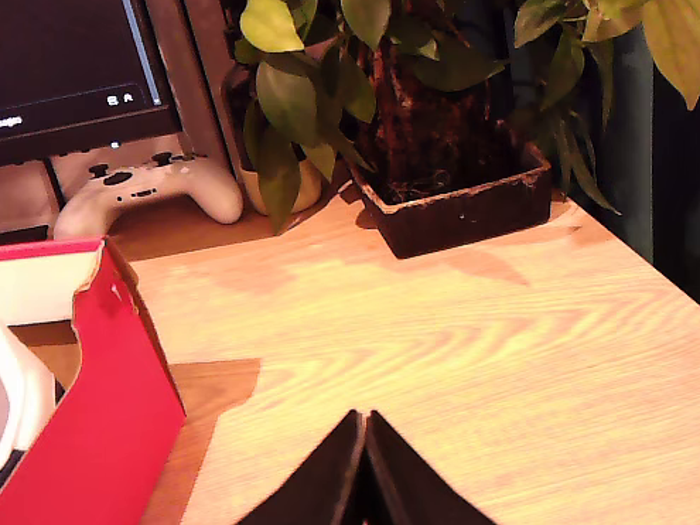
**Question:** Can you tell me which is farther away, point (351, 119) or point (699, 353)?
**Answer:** point (351, 119)

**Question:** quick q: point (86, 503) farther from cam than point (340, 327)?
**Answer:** no

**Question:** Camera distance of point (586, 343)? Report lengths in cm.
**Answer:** 33.8 cm

